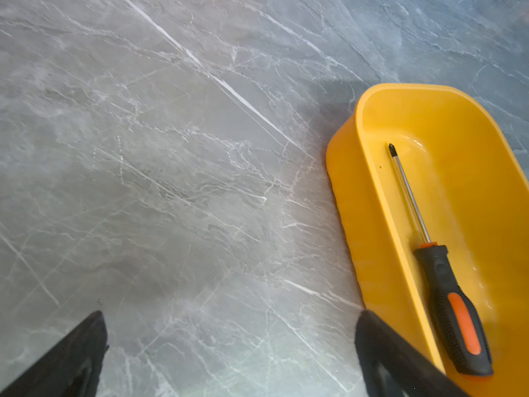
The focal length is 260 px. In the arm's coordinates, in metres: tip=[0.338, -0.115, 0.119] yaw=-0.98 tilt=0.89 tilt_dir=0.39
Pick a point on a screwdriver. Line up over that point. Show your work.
Screwdriver: at (448, 303)
Going straight down, the gripper lands at: (199, 313)
Error right in the picture ≈ 0.207 m
Error up in the picture ≈ 0.004 m
Picture right, in the arm's axes = (cos(yaw), sin(yaw)) = (cos(-0.98), sin(-0.98)) = (0.557, -0.830)
Picture up, in the arm's axes = (-sin(yaw), cos(yaw)) = (0.830, 0.557)
Move = error right × picture right + error up × picture up = 0.207 × (0.557, -0.830) + 0.004 × (0.830, 0.557) = (0.119, -0.170) m
Goal = tip + move = (0.338, -0.115) + (0.119, -0.170) = (0.457, -0.285) m
Distance to move = √(0.119² + (-0.170)²) = 0.208 m
Already lined up (within 0.02 m)? 0.208 ≥ 0.02, so no
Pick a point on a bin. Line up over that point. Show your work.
Bin: at (348, 209)
Going straight down, the gripper lands at: (199, 313)
Error right in the picture ≈ 0.124 m
Error up in the picture ≈ 0.076 m
Picture right, in the arm's axes = (cos(yaw), sin(yaw)) = (cos(-0.98), sin(-0.98)) = (0.557, -0.830)
Picture up, in the arm's axes = (-sin(yaw), cos(yaw)) = (0.830, 0.557)
Move = error right × picture right + error up × picture up = 0.124 × (0.557, -0.830) + 0.076 × (0.830, 0.557) = (0.132, -0.061) m
Goal = tip + move = (0.338, -0.115) + (0.132, -0.061) = (0.470, -0.176) m
Distance to move = √(0.132² + (-0.061)²) = 0.145 m
Already lined up (within 0.02 m)? 0.145 ≥ 0.02, so no
